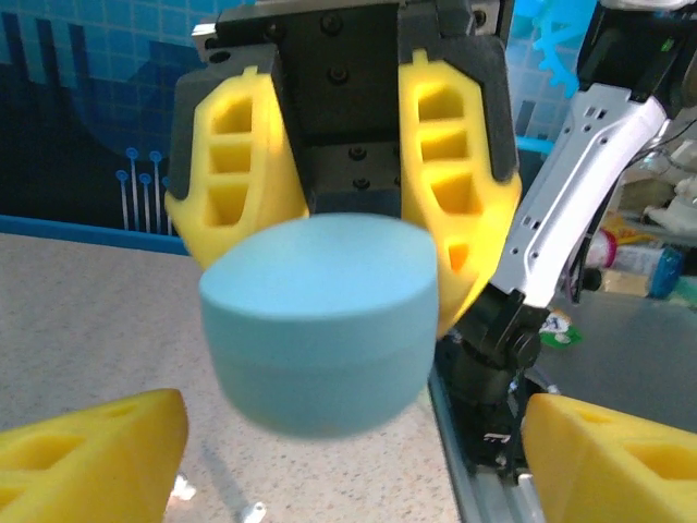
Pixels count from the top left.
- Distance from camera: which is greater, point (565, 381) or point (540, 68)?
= point (540, 68)
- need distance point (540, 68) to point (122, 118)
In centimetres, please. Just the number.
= 63.1
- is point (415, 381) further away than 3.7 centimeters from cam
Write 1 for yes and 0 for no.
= 1
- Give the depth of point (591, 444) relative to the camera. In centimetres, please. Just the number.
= 6.8
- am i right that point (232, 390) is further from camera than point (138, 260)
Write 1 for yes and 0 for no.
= 0
